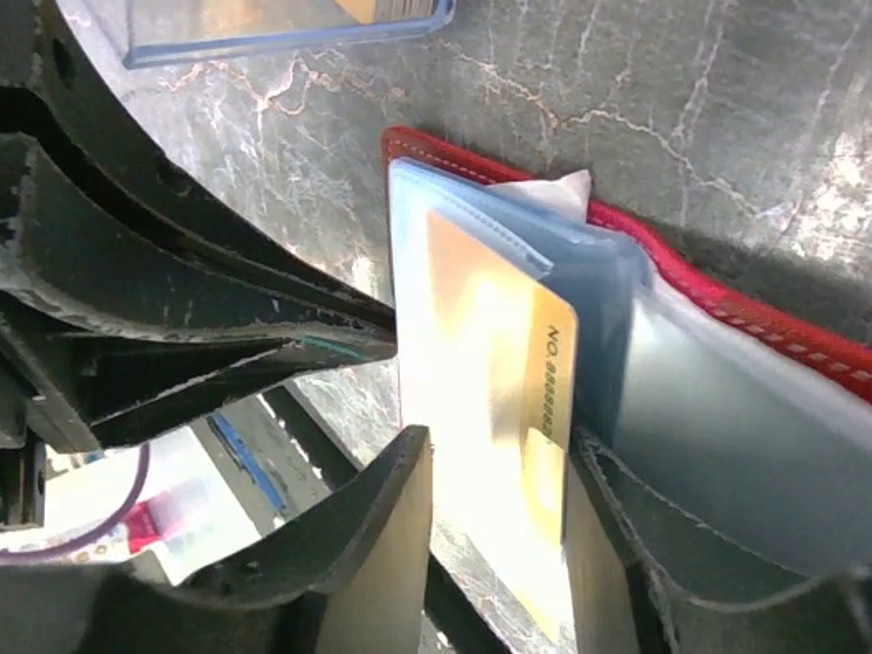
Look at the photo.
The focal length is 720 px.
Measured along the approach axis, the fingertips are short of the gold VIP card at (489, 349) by 10 mm.
